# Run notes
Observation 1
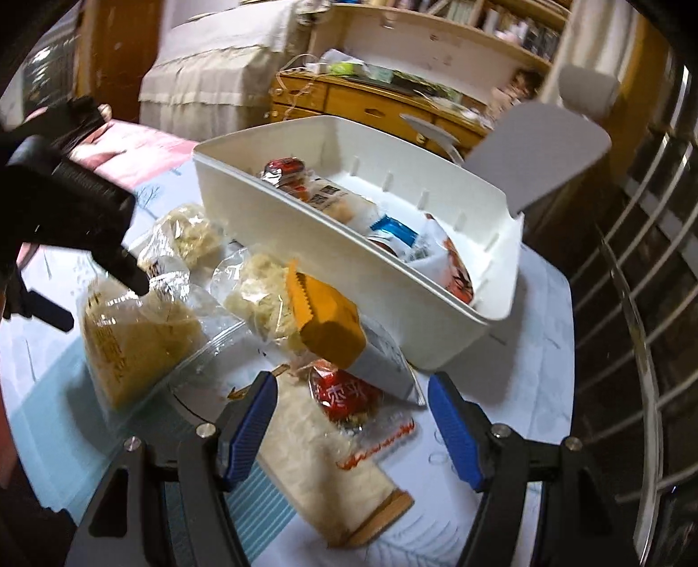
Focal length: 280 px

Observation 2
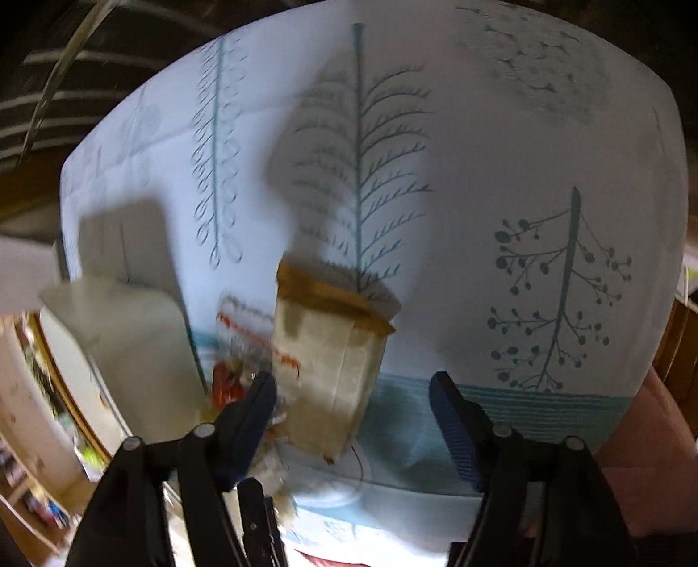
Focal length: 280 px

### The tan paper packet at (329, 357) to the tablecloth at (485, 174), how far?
114 mm

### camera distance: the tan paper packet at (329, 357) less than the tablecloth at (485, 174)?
No

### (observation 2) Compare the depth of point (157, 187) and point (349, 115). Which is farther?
Point (157, 187)

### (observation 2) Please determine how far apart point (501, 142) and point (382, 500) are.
279 mm

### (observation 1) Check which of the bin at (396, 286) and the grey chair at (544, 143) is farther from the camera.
The grey chair

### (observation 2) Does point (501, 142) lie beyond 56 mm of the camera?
Yes

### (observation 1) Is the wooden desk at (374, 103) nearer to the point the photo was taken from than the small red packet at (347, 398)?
No

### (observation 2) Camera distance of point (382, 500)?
190 mm

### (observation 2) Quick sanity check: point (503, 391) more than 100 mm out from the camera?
Yes

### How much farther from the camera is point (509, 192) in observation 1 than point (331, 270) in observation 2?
466 mm

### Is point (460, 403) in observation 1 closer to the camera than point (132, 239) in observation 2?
Yes

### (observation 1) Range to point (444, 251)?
215 mm

